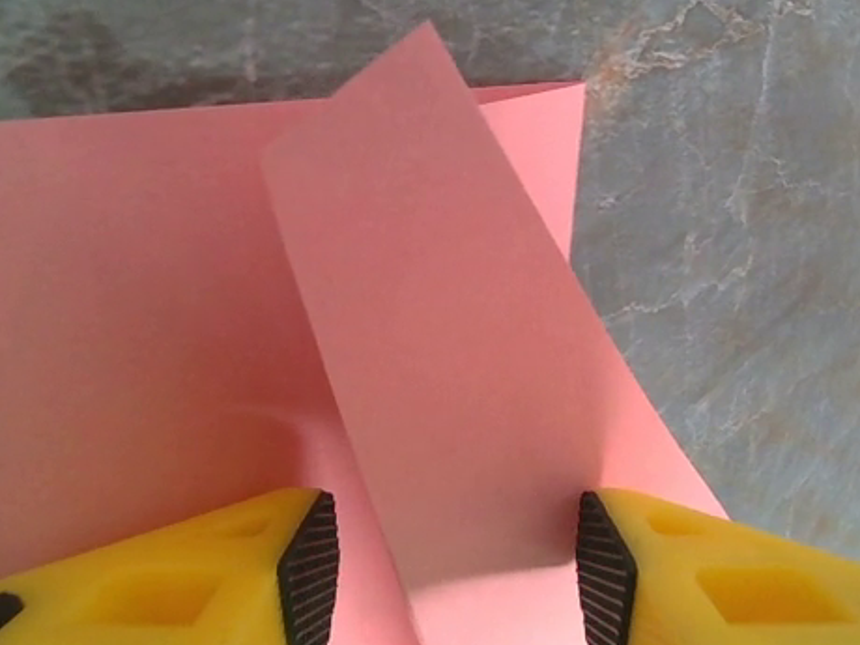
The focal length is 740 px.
Query: Lining up with the paper located at column 490, row 404 — what's the left/right and up/down move for the gripper?
Result: 4 mm right, 18 mm up
